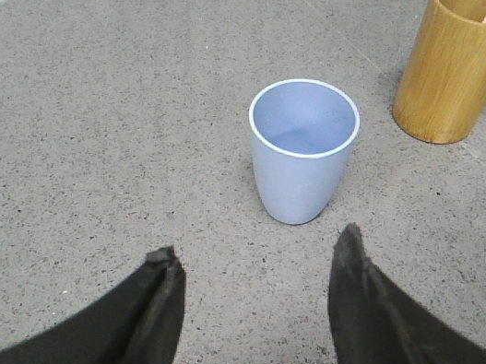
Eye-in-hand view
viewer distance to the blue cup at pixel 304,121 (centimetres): 36.7
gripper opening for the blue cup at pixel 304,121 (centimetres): 6.9
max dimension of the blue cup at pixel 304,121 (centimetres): 11.4
